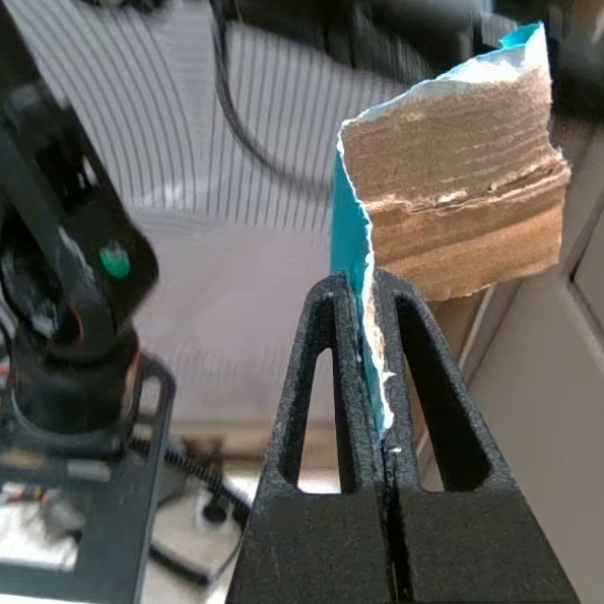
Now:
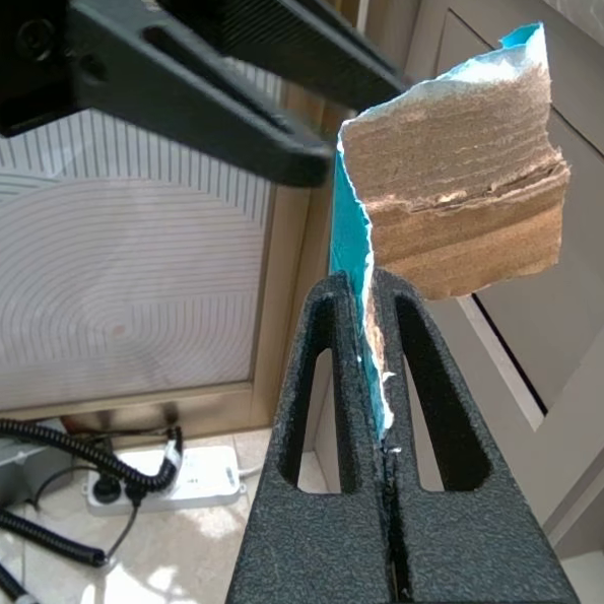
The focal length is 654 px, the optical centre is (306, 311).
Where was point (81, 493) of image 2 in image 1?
[190, 512]
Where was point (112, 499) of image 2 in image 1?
[219, 520]
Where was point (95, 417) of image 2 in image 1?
[209, 441]
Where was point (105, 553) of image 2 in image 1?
[212, 572]
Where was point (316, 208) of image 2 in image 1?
hidden
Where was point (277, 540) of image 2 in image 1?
on the gripper
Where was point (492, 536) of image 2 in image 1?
on the gripper
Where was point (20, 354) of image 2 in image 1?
hidden
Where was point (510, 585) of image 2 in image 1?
on the gripper
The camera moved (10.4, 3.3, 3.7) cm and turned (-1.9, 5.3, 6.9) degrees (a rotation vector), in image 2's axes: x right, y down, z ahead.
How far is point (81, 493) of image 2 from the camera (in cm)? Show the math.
Same point in image 1: (190, 512)
Lens distortion: small
Without the rotation = (190, 512) rotated by (1.9, -5.3, -6.9) degrees = (152, 508)
Shift in x = 152 - 81 = 71 px
Pixels from centre = 152 - 306 = -154 px
Depth = (focal length * move right - pixels from centre * move ahead) / shift = (654 * 10.4 - (-154) * 3.7) / 71 = (6801.6 - (-569.8)) / 71 = 7371.4 / 71 = 103.8 cm
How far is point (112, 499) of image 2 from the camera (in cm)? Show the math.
Same point in image 1: (219, 520)
Lens distortion: small
Without the rotation = (219, 520) rotated by (1.9, -5.3, -6.9) degrees = (183, 512)
Shift in x = 183 - 112 = 71 px
Pixels from centre = 183 - 306 = -123 px
Depth = (focal length * move right - pixels from centre * move ahead) / shift = (654 * 10.4 - (-123) * 3.7) / 71 = (6801.6 - (-455.1)) / 71 = 7256.7 / 71 = 102.2 cm
